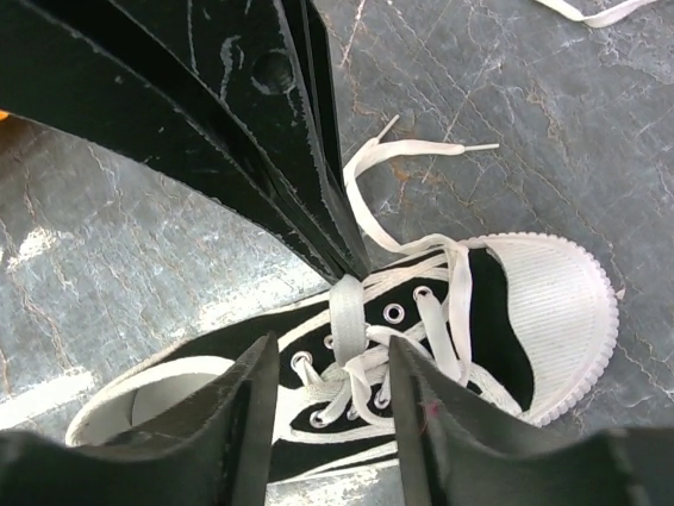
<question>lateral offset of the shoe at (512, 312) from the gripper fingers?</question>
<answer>About 7.8 cm to the right, I think.</answer>
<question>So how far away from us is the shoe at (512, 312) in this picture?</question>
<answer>Somewhere near 20.5 cm.</answer>
